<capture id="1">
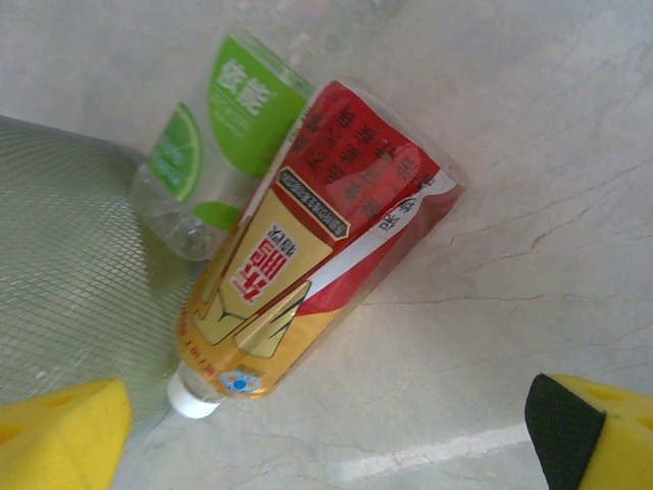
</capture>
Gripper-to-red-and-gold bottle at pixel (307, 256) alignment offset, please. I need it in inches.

left by 0.3in, up by 0.1in

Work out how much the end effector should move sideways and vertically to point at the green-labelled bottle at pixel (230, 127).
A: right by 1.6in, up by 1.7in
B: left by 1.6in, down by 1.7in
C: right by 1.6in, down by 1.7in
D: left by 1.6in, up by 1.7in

D: left by 1.6in, up by 1.7in

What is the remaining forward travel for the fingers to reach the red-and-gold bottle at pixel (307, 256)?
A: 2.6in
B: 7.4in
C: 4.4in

A: 2.6in

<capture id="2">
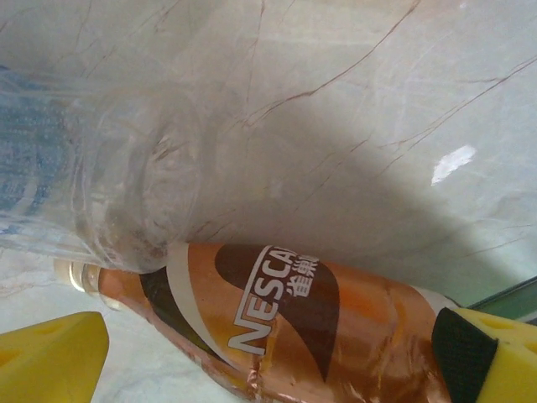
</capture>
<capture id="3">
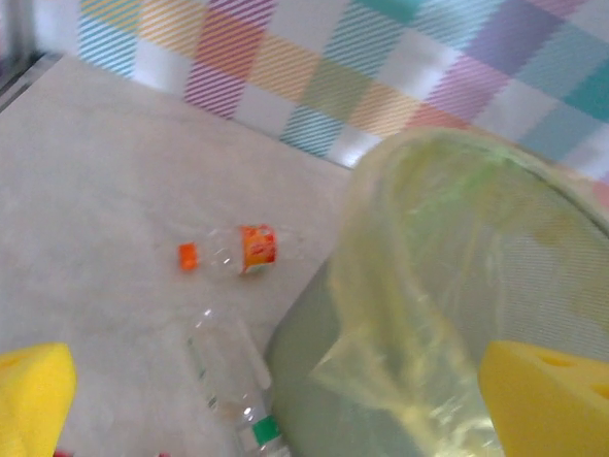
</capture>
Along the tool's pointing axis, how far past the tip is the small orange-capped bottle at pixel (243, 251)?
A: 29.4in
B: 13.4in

B: 13.4in

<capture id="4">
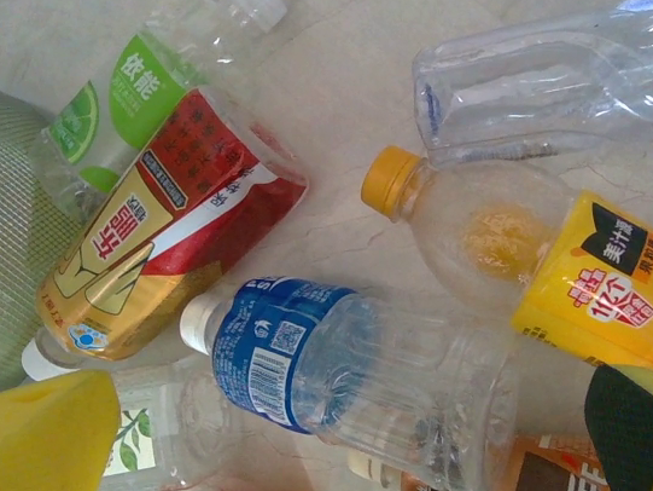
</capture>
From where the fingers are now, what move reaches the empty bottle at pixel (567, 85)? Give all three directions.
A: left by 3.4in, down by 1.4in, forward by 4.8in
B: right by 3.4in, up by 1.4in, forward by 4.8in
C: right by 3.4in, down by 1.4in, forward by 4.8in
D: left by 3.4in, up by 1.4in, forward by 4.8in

B: right by 3.4in, up by 1.4in, forward by 4.8in

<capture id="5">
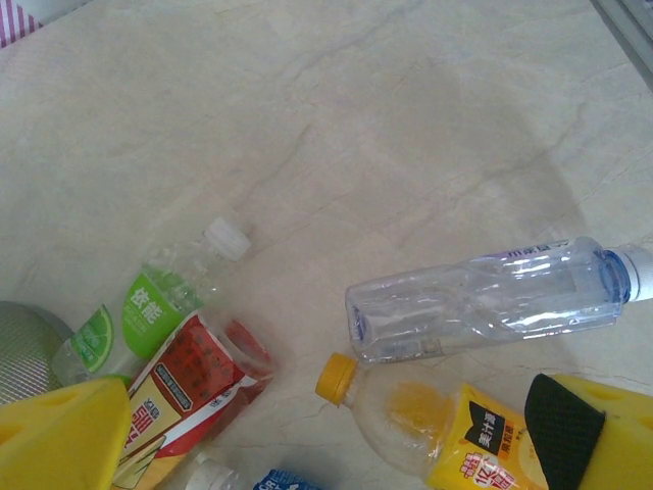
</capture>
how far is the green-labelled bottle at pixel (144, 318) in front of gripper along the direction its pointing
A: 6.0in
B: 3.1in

A: 6.0in

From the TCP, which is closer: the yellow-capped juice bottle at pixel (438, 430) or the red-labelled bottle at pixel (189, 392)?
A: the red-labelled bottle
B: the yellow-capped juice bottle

B: the yellow-capped juice bottle

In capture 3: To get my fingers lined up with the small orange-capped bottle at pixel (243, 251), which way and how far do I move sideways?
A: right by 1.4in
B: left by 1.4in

B: left by 1.4in

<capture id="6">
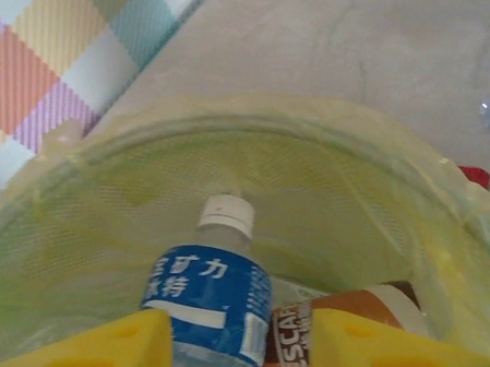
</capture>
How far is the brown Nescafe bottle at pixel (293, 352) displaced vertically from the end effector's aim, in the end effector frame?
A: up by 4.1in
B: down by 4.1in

B: down by 4.1in

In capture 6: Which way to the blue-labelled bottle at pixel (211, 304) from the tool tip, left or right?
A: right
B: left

B: left

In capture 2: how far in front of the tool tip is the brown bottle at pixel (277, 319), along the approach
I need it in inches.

0.3in

